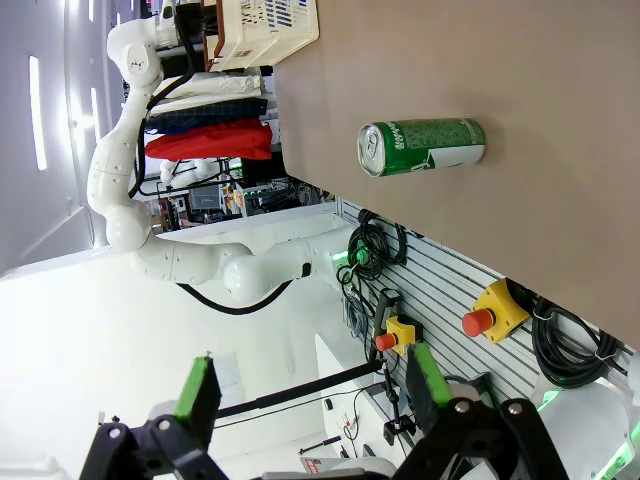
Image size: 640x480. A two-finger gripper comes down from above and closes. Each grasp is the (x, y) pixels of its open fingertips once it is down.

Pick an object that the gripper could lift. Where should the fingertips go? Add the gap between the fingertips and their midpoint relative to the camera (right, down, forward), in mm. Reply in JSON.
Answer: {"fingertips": [[392, 111], [401, 183]], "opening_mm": 72, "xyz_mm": [76, -97, 335]}

